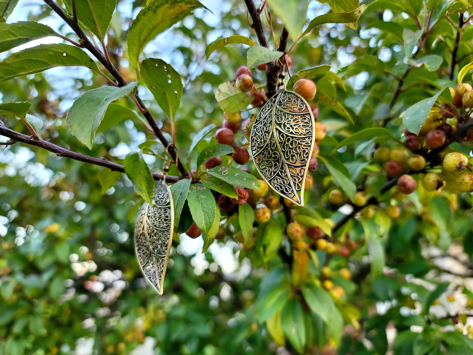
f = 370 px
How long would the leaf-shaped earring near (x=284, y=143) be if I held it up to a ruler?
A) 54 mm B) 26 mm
A)
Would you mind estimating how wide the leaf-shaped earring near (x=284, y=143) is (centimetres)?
2.7 cm
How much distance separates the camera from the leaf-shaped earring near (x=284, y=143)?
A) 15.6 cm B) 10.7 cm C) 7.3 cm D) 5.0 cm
A)
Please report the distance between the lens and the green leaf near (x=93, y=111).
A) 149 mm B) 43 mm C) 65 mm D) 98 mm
A)
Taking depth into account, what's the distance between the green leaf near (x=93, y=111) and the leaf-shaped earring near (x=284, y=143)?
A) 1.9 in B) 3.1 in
B)
